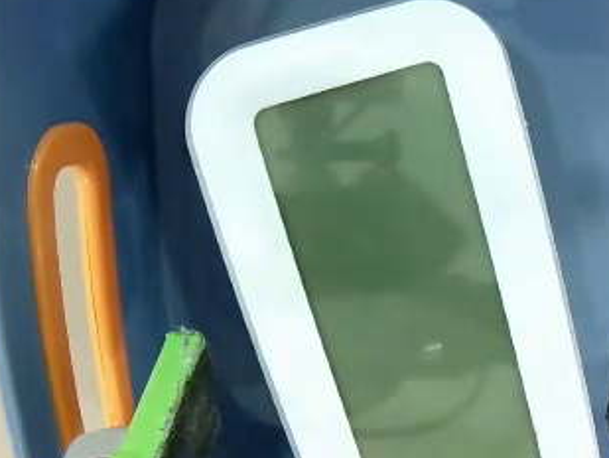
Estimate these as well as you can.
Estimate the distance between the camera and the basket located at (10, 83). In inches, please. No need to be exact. 5
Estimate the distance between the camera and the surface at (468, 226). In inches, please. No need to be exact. 6
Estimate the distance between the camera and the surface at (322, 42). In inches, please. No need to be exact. 6
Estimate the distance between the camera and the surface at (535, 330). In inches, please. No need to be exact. 6
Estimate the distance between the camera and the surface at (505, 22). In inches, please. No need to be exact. 8
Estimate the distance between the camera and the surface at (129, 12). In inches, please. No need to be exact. 7
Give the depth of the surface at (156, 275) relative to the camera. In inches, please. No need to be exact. 8
